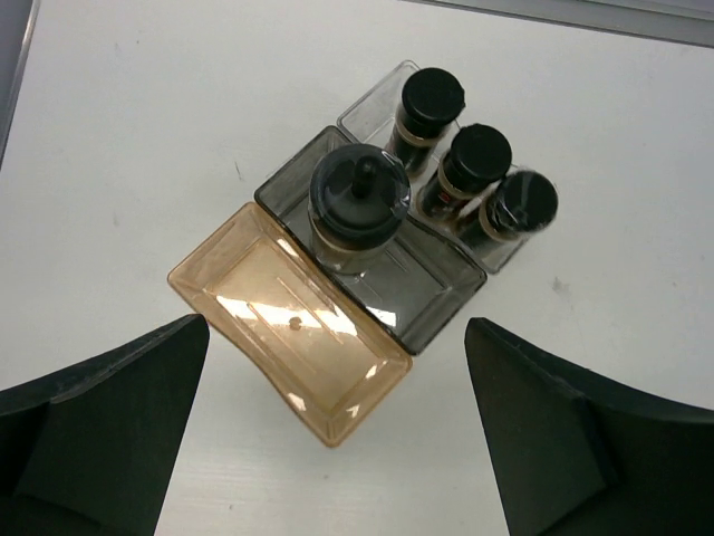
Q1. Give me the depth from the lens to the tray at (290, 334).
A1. 35.1 centimetres

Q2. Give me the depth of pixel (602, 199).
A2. 39.2 centimetres

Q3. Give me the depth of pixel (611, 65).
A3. 41.5 centimetres

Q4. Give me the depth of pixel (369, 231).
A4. 25.6 centimetres

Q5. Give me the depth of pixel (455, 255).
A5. 31.3 centimetres

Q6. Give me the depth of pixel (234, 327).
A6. 34.7 centimetres

